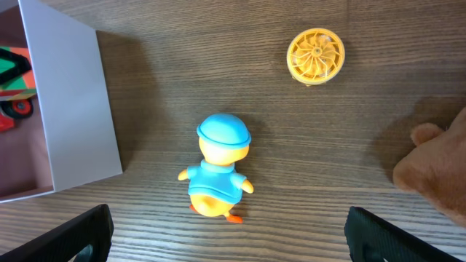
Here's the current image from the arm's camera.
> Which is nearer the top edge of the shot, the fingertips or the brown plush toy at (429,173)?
The brown plush toy at (429,173).
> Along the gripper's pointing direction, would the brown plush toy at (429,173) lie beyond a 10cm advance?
No.
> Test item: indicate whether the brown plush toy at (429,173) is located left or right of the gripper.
Right.
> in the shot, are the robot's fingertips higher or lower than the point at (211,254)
Higher.
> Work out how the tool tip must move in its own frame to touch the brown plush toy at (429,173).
Right by 15.1cm, down by 3.3cm, forward by 7.8cm.
